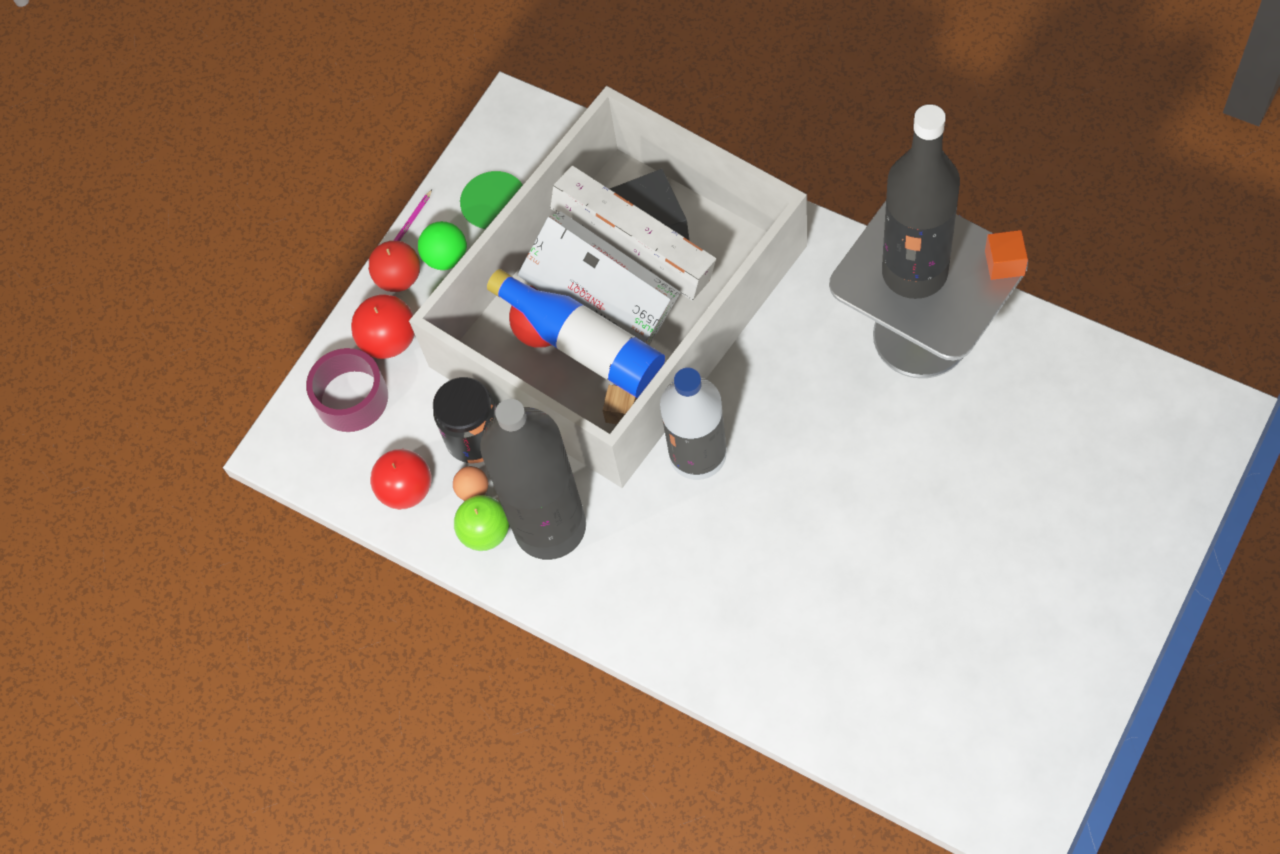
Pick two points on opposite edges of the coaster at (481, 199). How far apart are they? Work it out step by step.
Actual span: about 8.1 cm
Edges: (466, 218), (505, 172)
Span in pixels = sqrt((505 - 466)^2 + (218 - 172)^2) = 60 px
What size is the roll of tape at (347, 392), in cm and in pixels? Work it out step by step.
Actual span: about 10.5 cm
Edges: (328, 353), (365, 427)
Span in pixels = sqrt((365 - 328)^2 + (427 - 353)^2) = 83 px
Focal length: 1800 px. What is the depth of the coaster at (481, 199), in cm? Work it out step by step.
Depth = focal length * actual span / span in pixels = 1800 * 8.1 / 60 = 243.0 cm
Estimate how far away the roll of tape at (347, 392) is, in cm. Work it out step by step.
Depth = focal length * actual span / span in pixels = 1800 * 10.5 / 83 = 227.7 cm
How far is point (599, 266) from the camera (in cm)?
214.2
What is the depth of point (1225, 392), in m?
2.14
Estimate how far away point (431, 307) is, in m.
2.15
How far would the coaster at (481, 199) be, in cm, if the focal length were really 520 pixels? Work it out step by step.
Depth = focal length * actual span / span in pixels = 520 * 8.1 / 60 = 70.2 cm
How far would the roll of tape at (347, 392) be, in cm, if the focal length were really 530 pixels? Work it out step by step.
Depth = focal length * actual span / span in pixels = 530 * 10.5 / 83 = 67.0 cm
